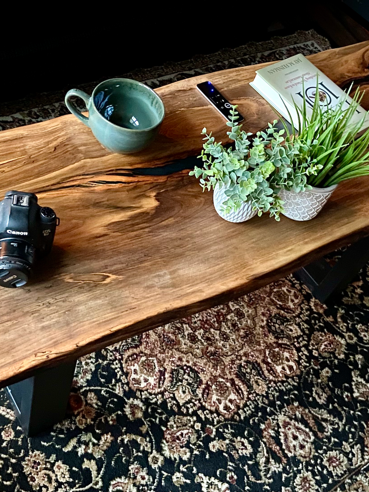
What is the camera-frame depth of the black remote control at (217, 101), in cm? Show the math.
Edge pixels: (201, 82), (239, 122)
Actual size across the line of sight ≈ 13.1 cm
Size in pixels = √((239 - 201)² + (122 - 82)²) = 55 px
Focal length ≈ 550 px
Depth = focal length × actual size / size in pixels = 550 × 13.1 / 55 = 131.0 cm
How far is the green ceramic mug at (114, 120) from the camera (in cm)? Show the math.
Edge pixels: (66, 106), (164, 107)
Actual size across the line of sight ≈ 20.4 cm
Size in pixels = √((164 - 66)² + (107 - 106)²) = 98 px
Depth = focal length × actual size / size in pixels = 550 × 20.4 / 98 = 114.5 cm
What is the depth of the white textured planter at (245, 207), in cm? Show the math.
Edge pixels: (213, 189), (256, 214)
Actual size across the line of sight ≈ 9.8 cm
Size in pixels = √((256 - 213)² + (214 - 189)²) = 50 px
Depth = focal length × actual size / size in pixels = 550 × 9.8 / 50 = 107.8 cm
